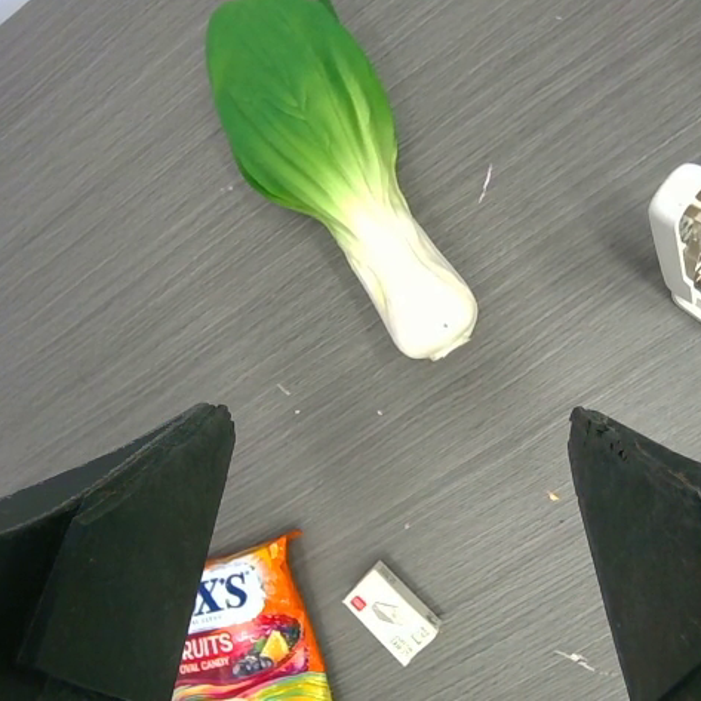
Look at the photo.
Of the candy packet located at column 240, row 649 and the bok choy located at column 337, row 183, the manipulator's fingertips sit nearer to the bok choy.
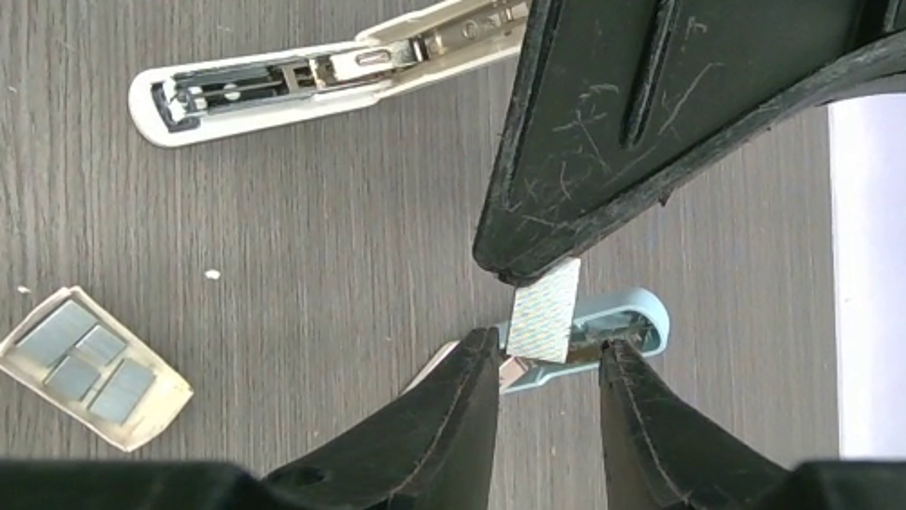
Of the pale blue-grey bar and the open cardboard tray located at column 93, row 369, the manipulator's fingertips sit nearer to the pale blue-grey bar.
